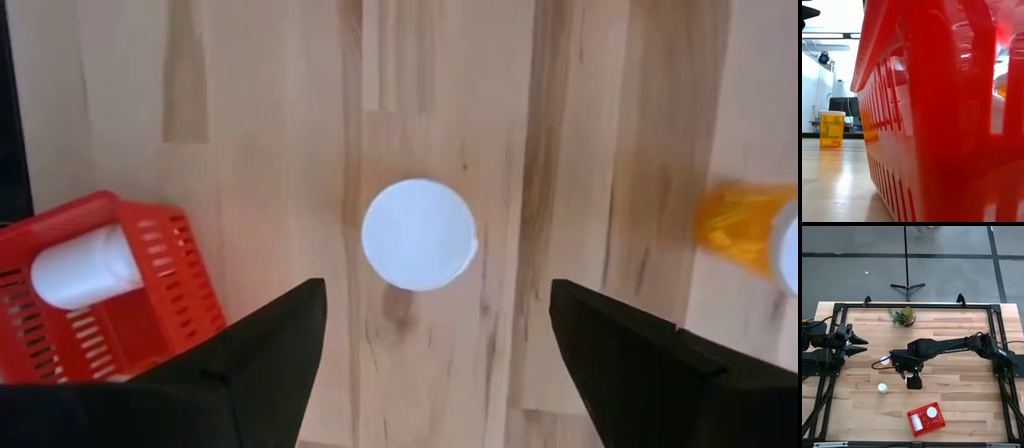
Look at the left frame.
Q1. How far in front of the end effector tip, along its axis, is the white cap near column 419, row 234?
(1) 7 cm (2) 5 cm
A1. (2) 5 cm

